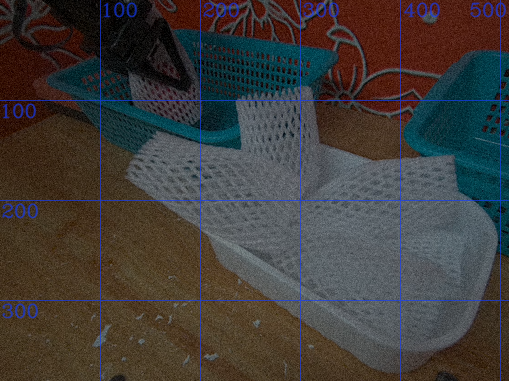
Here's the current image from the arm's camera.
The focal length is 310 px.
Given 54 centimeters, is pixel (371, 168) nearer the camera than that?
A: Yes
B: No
A
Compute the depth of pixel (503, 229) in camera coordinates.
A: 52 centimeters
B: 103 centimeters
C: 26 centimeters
C
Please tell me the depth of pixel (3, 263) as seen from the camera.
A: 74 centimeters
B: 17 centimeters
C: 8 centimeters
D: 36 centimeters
D
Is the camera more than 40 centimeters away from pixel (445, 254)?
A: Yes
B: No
B
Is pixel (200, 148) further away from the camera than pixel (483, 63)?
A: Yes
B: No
B
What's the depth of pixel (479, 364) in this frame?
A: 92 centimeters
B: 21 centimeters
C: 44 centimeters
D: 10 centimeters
B
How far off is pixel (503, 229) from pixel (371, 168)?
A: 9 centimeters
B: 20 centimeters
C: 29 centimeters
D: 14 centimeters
D
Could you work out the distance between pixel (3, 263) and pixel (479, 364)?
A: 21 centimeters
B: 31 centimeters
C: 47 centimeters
C
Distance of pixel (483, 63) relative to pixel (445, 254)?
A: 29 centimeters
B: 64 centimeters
A
